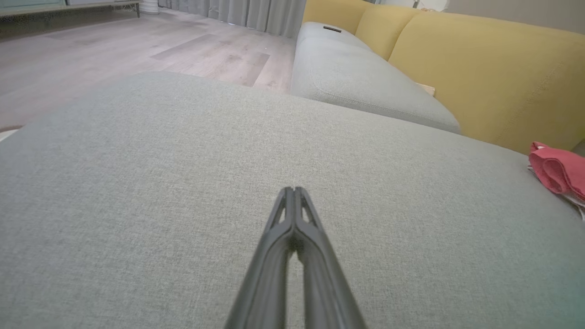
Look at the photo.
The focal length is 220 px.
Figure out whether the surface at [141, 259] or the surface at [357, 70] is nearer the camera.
the surface at [141, 259]
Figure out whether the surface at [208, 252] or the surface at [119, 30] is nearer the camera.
the surface at [208, 252]
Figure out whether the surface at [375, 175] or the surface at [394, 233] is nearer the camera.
the surface at [394, 233]
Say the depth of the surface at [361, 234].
217 millimeters
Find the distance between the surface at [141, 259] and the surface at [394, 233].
225 millimeters
